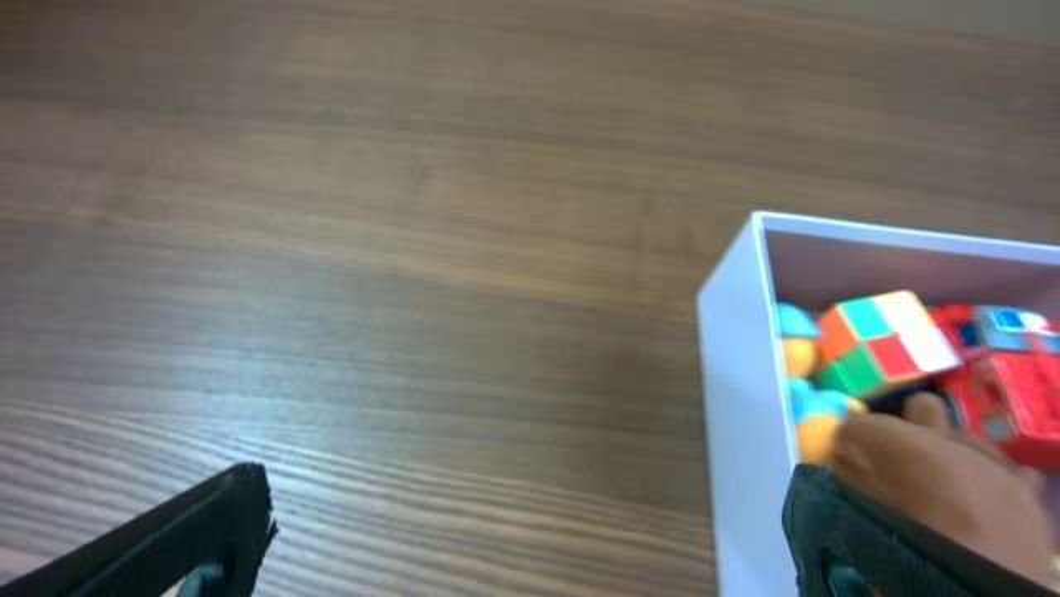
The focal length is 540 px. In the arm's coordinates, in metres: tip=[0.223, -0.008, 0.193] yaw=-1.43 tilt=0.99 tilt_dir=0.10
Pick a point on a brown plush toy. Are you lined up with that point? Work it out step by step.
Brown plush toy: at (929, 470)
Going straight down, the gripper lands at: (501, 571)
Gap right in the picture ≈ 0.175 m
Gap up in the picture ≈ 0.034 m
Picture right, in the arm's axes = (cos(yaw), sin(yaw)) = (cos(-1.43), sin(-1.43)) = (0.140, -0.990)
Picture up, in the arm's axes = (-sin(yaw), cos(yaw)) = (0.990, 0.140)
Move = gap right × picture right + gap up × picture up = 0.175 × (0.140, -0.990) + 0.034 × (0.990, 0.140) = (0.058, -0.168) m
Goal = tip + move = (0.223, -0.008) + (0.058, -0.168) = (0.281, -0.176) m
Length of the move = √(0.058² + (-0.168)²) = 0.178 m
Lined up (within 0.02 m)? 0.178 ≥ 0.02, so no
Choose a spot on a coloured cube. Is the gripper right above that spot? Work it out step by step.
Coloured cube: at (885, 345)
Going straight down, the gripper lands at: (501, 571)
Gap right in the picture ≈ 0.209 m
Gap up in the picture ≈ 0.111 m
Picture right, in the arm's axes = (cos(yaw), sin(yaw)) = (cos(-1.43), sin(-1.43)) = (0.140, -0.990)
Picture up, in the arm's axes = (-sin(yaw), cos(yaw)) = (0.990, 0.140)
Move = gap right × picture right + gap up × picture up = 0.209 × (0.140, -0.990) + 0.111 × (0.990, 0.140) = (0.139, -0.191) m
Goal = tip + move = (0.223, -0.008) + (0.139, -0.191) = (0.362, -0.199) m
Length of the move = √(0.139² + (-0.191)²) = 0.236 m
Lined up (within 0.02 m)? 0.236 ≥ 0.02, so no
